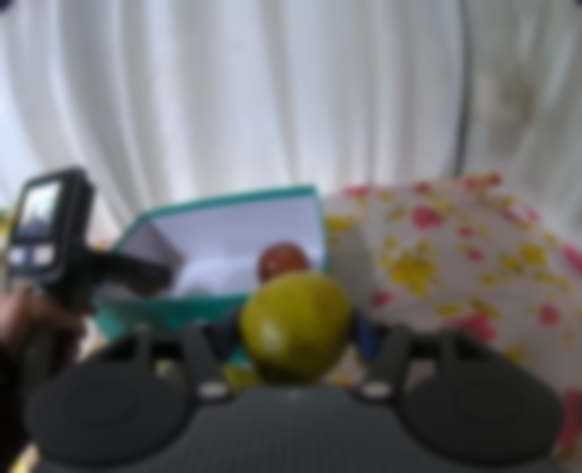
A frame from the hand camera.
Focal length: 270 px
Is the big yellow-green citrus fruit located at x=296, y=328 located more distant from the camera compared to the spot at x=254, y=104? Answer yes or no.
No
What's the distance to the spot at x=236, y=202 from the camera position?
In this image, the depth of the spot at x=236, y=202 is roughly 15.6 in.
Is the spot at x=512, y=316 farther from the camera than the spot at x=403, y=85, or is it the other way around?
Of the spot at x=512, y=316 and the spot at x=403, y=85, the one with the larger depth is the spot at x=403, y=85.
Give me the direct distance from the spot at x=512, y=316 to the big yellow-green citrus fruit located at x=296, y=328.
The real-world distance between the spot at x=512, y=316 and the big yellow-green citrus fruit located at x=296, y=328 is approximately 12.6 in.
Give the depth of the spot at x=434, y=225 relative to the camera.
The distance between the lens and the spot at x=434, y=225 is 17.1 in.
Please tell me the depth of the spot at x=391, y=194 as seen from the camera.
The spot at x=391, y=194 has a depth from the camera of 21.4 in.
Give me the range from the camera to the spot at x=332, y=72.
The estimated depth of the spot at x=332, y=72 from the camera is 17.2 in.
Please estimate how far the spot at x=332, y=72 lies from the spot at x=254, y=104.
The direct distance between the spot at x=332, y=72 and the spot at x=254, y=104 works out to 6.1 in.
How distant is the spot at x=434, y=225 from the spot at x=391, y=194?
The straight-line distance between the spot at x=391, y=194 and the spot at x=434, y=225 is 5.3 in.
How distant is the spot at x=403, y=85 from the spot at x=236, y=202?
Measured in 3D, the distance from the spot at x=236, y=202 to the spot at x=403, y=85 is 15.5 in.
